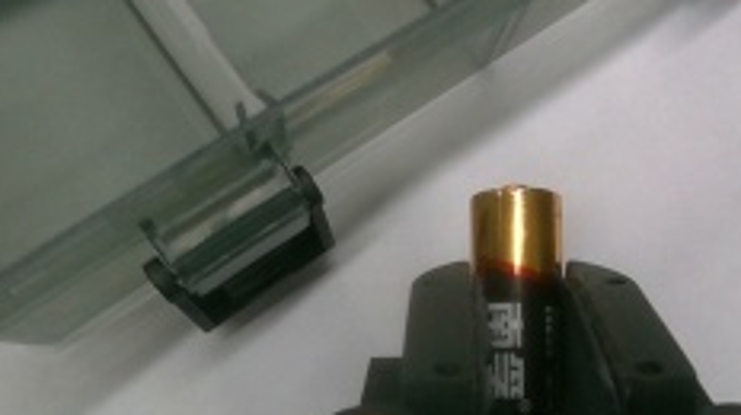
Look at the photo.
I'd like to know the width of the gold cap. (in meters) about 0.012 metres
